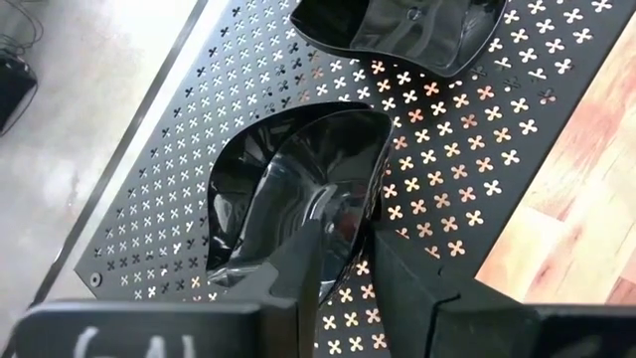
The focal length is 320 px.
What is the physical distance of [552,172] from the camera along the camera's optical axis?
25.8 cm

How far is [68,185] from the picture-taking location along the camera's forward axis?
5.546ft

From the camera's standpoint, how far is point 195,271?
192 millimetres

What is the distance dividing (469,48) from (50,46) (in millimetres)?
2621

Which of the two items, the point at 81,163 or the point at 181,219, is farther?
the point at 81,163

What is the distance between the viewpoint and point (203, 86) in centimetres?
21.9

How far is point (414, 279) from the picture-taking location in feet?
0.222

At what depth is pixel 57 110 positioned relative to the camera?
183.6 centimetres

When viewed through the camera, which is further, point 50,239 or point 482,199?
point 50,239

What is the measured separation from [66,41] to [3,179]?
2.971ft

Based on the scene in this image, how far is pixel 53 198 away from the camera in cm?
171.6

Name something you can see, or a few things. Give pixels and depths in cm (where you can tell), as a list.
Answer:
- perforated black rack [448,118]: 16.0 cm
- leaf-shaped black plate [288,170]

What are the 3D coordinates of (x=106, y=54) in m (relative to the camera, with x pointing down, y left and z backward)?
(-0.708, 1.186, -1.768)

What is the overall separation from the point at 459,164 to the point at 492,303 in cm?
10.8

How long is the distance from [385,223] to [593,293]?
0.194m

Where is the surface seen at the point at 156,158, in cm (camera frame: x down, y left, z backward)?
(-1.6, 11.2, -22.0)

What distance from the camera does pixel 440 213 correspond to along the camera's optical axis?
15.3 centimetres

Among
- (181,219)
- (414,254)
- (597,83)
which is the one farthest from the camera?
(597,83)
